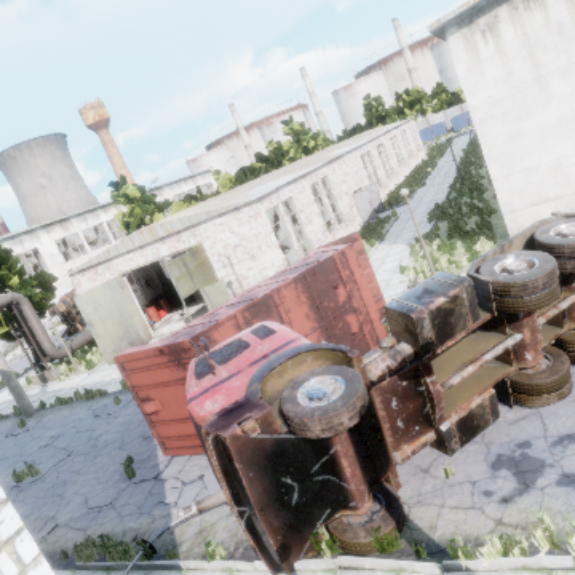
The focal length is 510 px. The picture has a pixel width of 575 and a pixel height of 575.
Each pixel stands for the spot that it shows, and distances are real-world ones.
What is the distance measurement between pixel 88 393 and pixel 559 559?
1985 centimetres

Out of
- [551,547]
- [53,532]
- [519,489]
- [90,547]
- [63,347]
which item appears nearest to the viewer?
[551,547]

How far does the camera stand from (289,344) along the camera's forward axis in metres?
8.86

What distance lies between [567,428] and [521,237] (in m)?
3.72

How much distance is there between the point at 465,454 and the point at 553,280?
341 centimetres

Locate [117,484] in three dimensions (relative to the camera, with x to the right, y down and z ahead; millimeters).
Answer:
(-4471, 5180, 13544)

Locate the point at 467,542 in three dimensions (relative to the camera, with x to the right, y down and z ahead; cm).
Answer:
(258, 365, 737)

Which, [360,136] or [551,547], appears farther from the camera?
[360,136]

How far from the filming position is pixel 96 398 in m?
21.9

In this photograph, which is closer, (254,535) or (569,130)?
(254,535)

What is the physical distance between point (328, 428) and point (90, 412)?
16.1 metres

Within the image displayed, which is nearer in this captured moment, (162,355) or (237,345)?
(237,345)

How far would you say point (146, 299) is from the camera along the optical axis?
109 ft

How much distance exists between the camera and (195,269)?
24097 millimetres

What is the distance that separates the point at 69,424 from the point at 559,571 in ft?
59.8

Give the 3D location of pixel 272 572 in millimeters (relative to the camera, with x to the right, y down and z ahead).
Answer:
(-240, 4540, 8210)

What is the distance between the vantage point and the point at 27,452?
61.9 feet

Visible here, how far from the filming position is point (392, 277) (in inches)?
830

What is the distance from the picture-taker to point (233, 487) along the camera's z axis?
7.54 metres

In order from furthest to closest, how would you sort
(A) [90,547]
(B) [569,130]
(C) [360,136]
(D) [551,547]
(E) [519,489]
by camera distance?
(C) [360,136] > (B) [569,130] > (A) [90,547] > (E) [519,489] > (D) [551,547]

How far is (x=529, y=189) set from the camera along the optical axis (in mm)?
17481

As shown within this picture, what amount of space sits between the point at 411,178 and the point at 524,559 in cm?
4290

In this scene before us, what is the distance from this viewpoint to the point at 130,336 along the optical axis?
27.2 meters
